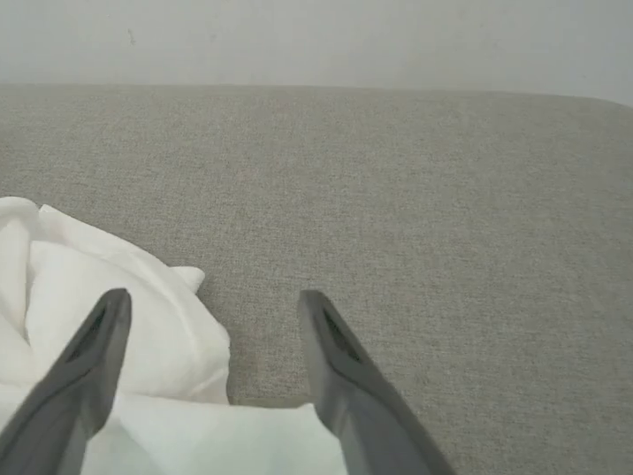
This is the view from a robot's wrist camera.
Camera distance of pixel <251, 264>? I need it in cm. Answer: It's 25.9cm away.
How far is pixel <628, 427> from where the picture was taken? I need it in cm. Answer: Roughly 22.3cm from the viewpoint.
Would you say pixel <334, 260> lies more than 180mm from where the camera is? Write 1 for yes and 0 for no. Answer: 1
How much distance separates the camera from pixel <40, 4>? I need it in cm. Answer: Roughly 51.1cm.
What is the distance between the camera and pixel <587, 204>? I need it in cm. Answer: Estimated at 33.8cm.
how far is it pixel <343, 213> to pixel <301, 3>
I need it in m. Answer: About 0.340m apart.
